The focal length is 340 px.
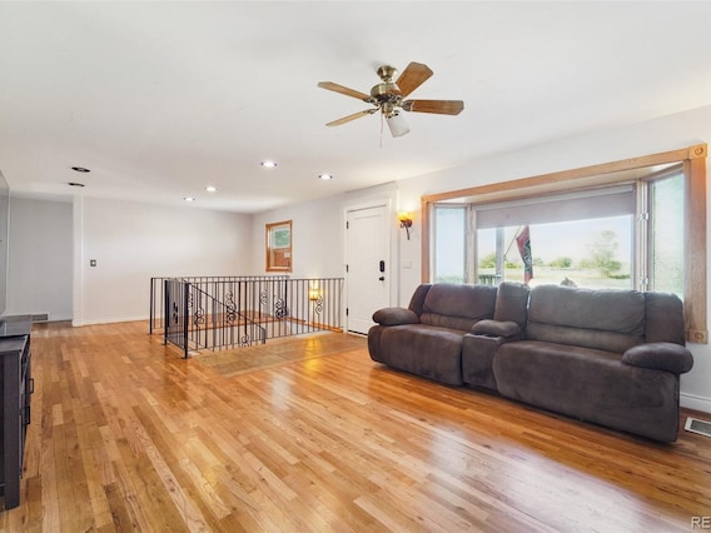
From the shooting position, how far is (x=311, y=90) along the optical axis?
2.44 metres

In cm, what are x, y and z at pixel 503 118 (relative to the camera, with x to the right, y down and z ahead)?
(127, -126, 282)

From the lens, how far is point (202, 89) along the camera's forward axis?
8.03 feet

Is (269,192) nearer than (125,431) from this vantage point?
No

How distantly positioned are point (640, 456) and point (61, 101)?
185 inches

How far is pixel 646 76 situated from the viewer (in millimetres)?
2169

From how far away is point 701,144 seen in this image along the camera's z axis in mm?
2555

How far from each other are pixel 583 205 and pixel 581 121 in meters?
1.31

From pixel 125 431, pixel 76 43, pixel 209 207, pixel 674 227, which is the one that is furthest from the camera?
pixel 209 207

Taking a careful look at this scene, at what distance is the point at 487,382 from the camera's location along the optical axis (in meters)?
2.97

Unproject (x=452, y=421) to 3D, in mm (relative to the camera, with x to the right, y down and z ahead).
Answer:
(732, 1156, 2508)

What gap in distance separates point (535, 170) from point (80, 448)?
443 cm

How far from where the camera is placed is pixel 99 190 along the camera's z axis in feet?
19.5

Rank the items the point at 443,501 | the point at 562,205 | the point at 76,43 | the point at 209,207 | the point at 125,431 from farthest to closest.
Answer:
the point at 209,207 → the point at 562,205 → the point at 125,431 → the point at 76,43 → the point at 443,501

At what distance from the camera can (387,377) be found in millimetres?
3505

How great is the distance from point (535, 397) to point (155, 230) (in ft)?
24.6

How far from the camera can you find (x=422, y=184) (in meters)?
4.67

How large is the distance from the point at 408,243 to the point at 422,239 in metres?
0.27

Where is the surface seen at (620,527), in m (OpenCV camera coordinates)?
(1.18, 1.16, 1.45)

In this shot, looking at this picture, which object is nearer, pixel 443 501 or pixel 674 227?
pixel 443 501

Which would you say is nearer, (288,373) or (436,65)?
(436,65)

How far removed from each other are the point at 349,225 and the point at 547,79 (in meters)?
3.87

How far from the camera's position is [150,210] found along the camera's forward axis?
7.24 metres
